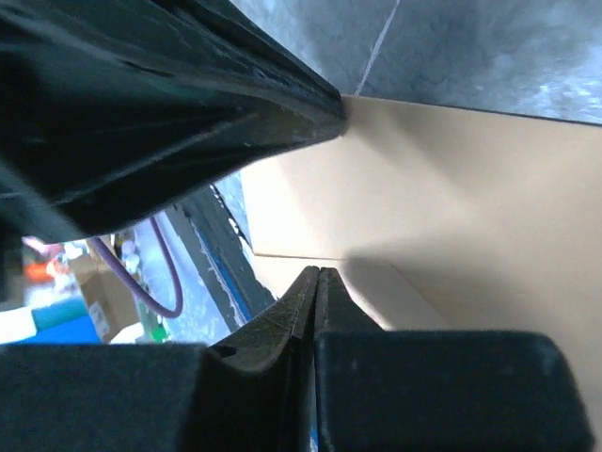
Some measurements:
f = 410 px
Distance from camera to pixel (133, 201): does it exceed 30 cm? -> no
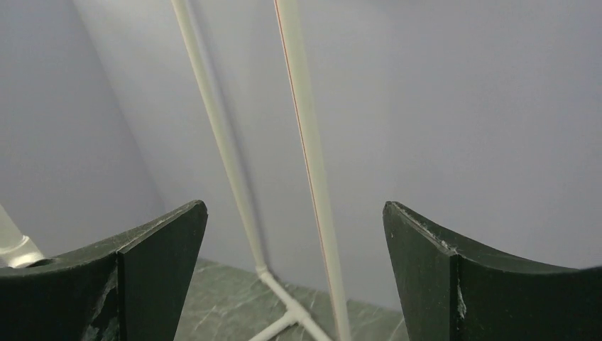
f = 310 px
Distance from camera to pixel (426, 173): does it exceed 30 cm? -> yes
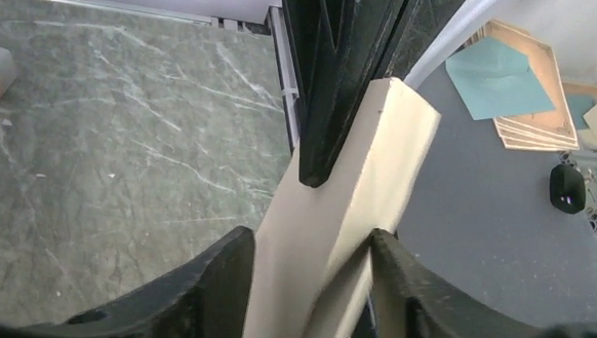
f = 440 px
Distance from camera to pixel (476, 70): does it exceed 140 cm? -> no
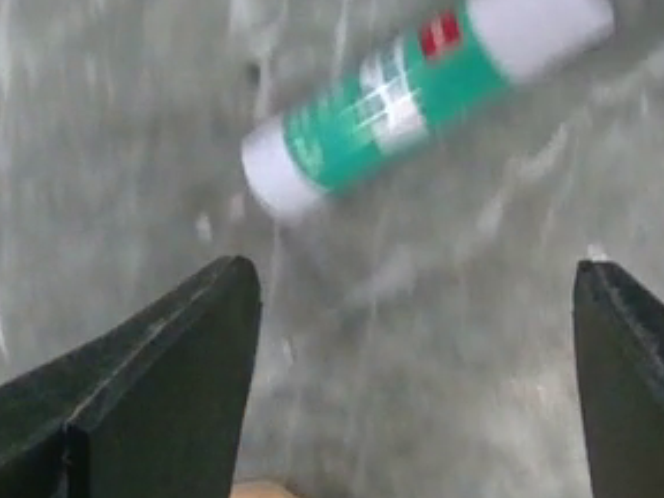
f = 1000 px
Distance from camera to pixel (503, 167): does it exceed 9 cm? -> yes
